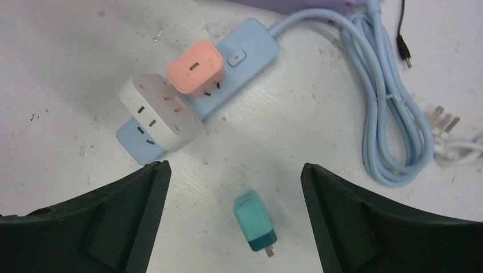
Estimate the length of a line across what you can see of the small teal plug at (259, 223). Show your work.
Actual span: about 2.7 cm
Opposite edges: (243, 231), (269, 219)
Apparent span = sqrt((269 - 243)^2 + (231 - 219)^2) = 29 px
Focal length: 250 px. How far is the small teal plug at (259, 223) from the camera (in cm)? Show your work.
Depth = focal length * actual span / apparent span = 250 * 2.7 / 29 = 23.3 cm
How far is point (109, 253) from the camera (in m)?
0.082
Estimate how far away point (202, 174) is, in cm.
26.4
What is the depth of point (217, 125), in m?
0.261
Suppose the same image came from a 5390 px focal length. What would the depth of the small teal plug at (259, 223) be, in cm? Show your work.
Depth = focal length * actual span / apparent span = 5390 * 2.7 / 29 = 501.8 cm
